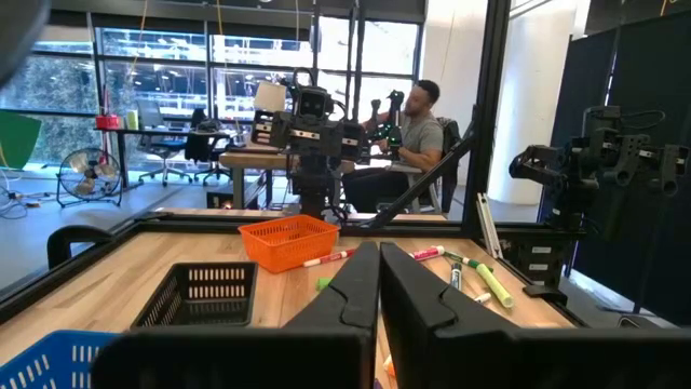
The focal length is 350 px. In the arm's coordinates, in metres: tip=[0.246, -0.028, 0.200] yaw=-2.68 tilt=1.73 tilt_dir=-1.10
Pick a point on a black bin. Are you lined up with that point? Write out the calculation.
Black bin: pixel (205, 291)
Where the gripper would land, going straight down: below the image
Gap right in the image ~ -0.206 m
Gap up in the image ~ 0.340 m
Image right, in the arm's axes = (cos(yaw), sin(yaw)) = (cos(-2.68), sin(-2.68)) = (-0.895, -0.445)
Image up, in the arm's axes = (-sin(yaw), cos(yaw)) = (0.445, -0.895)
Move = gap right * image right + gap up * image up = -0.206 * (-0.895, -0.445) + 0.340 * (0.445, -0.895) = (0.336, -0.213) m
Goal = tip + move = (0.246, -0.028) + (0.336, -0.213) = (0.582, -0.241) m
Distance to move = sqrt(0.336**2 + (-0.213)**2) = 0.398 m
Lined up (within 0.02 m)? 0.398 >= 0.02, so no
